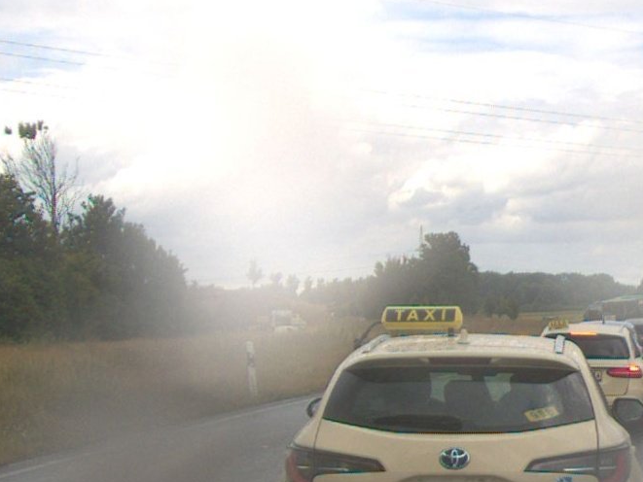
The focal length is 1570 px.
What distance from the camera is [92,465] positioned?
17.3 meters

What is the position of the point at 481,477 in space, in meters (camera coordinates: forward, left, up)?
(6.44, -0.65, -0.93)

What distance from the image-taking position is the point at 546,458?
646cm

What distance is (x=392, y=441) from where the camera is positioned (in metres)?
6.56

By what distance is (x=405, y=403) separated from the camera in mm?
7422

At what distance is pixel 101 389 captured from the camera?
34820 mm

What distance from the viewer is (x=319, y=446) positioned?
6.67 m

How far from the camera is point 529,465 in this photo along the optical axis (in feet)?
21.1

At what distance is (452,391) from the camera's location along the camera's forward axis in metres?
7.08

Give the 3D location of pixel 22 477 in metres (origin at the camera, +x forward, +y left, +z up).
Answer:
(16.29, 2.95, -2.27)

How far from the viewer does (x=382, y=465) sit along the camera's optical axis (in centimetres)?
645

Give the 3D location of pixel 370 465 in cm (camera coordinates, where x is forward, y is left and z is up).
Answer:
(650, -20, -89)
